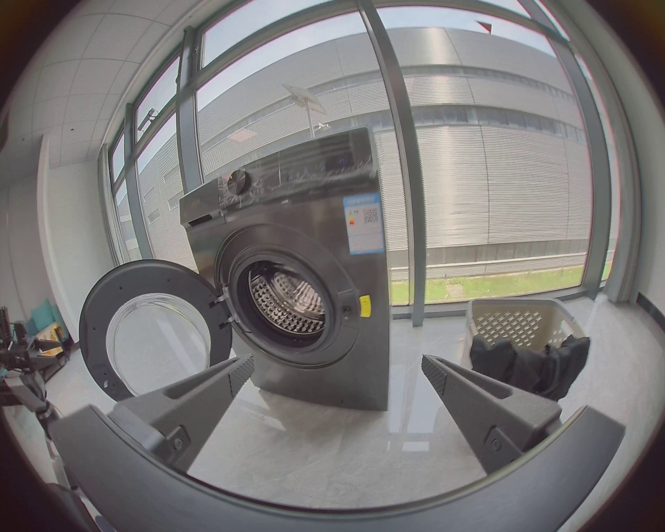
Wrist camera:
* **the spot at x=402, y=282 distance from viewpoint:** 103 centimetres
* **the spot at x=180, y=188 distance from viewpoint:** 112 centimetres
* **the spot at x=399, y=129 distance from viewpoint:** 65 centimetres
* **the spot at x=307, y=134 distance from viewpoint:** 87 centimetres
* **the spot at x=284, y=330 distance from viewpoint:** 58 centimetres
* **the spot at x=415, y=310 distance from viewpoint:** 91 centimetres
